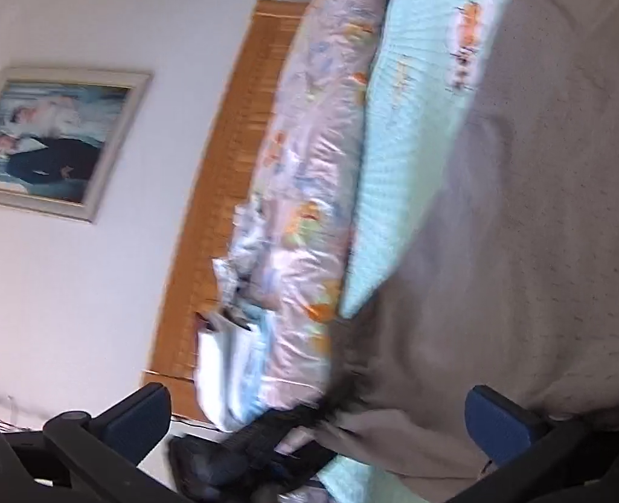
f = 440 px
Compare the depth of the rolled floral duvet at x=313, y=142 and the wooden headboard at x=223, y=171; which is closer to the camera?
Measured from the camera, the closer of the rolled floral duvet at x=313, y=142 and the wooden headboard at x=223, y=171 is the rolled floral duvet.
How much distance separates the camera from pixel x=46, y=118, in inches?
From where the picture was taken, pixel x=46, y=118 is about 69.0 in away.
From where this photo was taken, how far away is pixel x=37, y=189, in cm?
The estimated depth of pixel x=37, y=189 from the camera is 164.6 cm.
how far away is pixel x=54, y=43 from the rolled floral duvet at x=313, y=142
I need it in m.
The straight-line distance between the rolled floral duvet at x=313, y=142 and pixel x=54, y=43 is 1.798 m.
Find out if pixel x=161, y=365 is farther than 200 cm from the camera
no
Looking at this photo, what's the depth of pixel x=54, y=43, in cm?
Looking through the camera, pixel x=54, y=43 is about 189.2 cm away.
